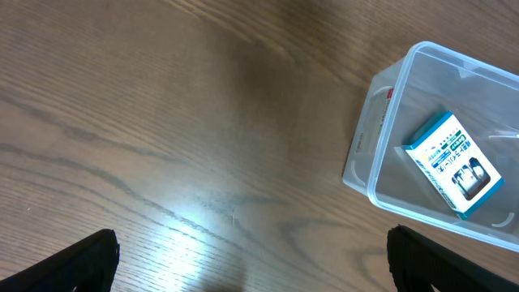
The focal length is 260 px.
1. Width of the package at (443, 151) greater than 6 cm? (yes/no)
Yes.
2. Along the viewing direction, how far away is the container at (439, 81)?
Around 37.6 cm.
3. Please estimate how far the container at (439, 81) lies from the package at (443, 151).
Around 10.4 cm.
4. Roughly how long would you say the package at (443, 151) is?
Around 13.3 cm.
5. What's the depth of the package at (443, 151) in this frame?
Around 35.0 cm.
